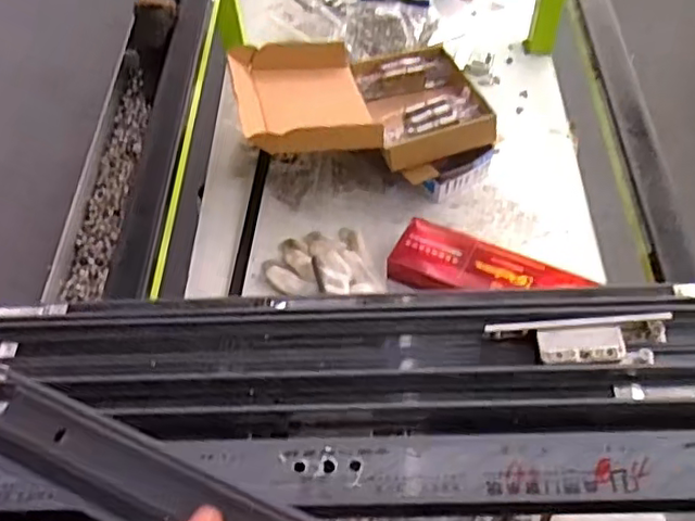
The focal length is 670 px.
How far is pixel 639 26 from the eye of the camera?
83.52 inches

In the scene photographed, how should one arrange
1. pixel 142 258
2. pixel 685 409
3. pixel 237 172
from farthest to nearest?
1. pixel 237 172
2. pixel 142 258
3. pixel 685 409

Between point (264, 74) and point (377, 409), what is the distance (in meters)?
0.655

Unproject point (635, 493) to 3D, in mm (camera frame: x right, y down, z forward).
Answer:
(213, 172, 498)

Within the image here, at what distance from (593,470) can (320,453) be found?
20.8cm

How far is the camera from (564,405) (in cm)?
56.3

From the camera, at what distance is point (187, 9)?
0.926 metres

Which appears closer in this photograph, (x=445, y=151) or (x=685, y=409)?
(x=685, y=409)

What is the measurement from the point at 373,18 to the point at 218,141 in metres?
0.356

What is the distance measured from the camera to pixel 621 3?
212.2cm

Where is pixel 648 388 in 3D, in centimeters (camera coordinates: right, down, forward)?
(25.1, 10.6, 56.1)

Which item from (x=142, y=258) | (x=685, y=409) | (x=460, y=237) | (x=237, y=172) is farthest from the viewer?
(x=237, y=172)

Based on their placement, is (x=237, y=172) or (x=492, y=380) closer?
(x=492, y=380)

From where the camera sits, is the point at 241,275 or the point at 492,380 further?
the point at 241,275

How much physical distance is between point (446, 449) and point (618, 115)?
47.7cm

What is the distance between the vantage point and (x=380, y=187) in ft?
3.428

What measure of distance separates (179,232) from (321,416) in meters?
0.514

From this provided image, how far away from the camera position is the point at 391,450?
1.722 ft

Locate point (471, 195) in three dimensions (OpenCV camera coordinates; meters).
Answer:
(0.192, -0.100, 1.039)

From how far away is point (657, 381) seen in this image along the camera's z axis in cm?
56.4

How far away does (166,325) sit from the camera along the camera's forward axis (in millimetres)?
613

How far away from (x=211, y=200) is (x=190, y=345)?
0.485m

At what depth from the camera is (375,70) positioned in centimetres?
111.2
